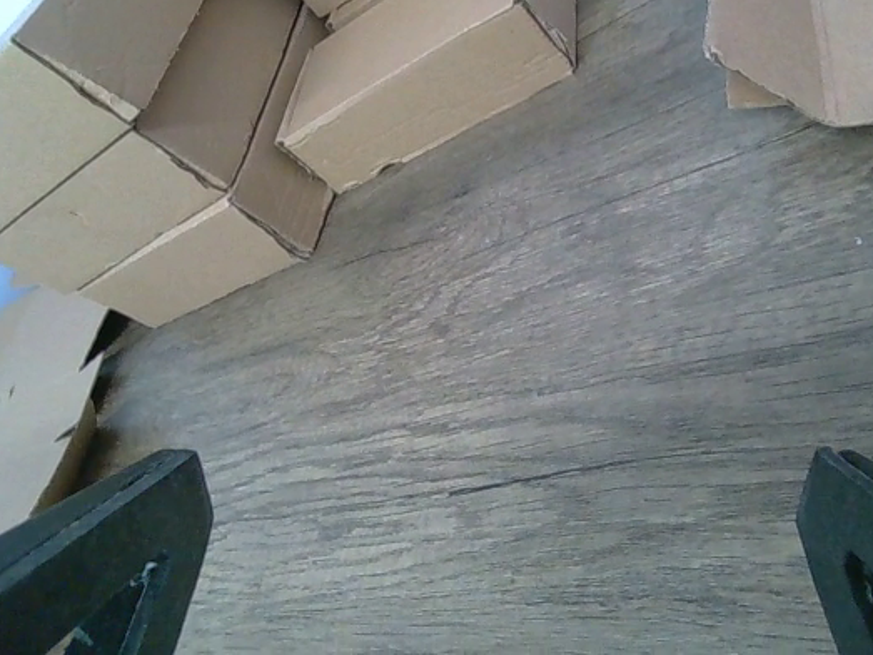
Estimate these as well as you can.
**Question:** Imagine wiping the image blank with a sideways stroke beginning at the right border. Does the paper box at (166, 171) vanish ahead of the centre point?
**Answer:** no

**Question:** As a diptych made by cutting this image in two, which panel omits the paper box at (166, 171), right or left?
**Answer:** right

